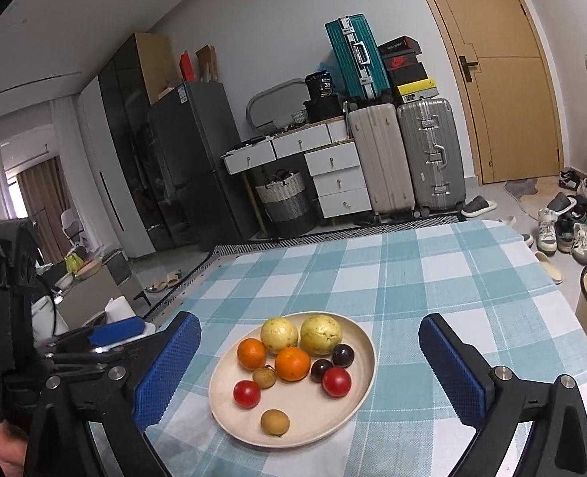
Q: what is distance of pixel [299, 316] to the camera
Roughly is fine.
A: 36 centimetres.
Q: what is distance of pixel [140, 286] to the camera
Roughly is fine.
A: 168 centimetres.
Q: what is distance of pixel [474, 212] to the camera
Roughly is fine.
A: 138 centimetres.
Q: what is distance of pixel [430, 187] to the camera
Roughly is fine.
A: 153 centimetres.
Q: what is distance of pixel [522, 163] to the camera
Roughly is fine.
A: 158 centimetres.
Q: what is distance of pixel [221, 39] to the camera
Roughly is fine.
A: 193 centimetres.
